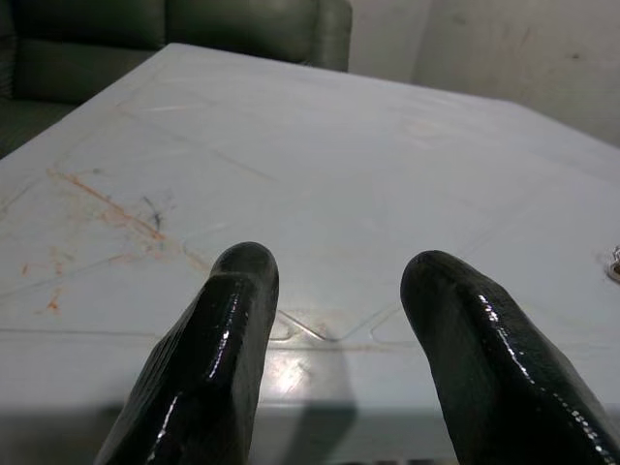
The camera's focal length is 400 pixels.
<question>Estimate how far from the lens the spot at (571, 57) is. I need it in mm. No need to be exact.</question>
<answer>902 millimetres.</answer>
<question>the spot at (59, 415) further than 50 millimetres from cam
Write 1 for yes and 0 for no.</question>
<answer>1</answer>
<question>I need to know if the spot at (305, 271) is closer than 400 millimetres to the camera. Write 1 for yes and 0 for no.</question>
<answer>1</answer>
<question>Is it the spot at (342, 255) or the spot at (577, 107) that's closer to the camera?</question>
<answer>The spot at (342, 255).</answer>
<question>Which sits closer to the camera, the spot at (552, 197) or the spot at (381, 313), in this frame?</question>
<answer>The spot at (381, 313).</answer>
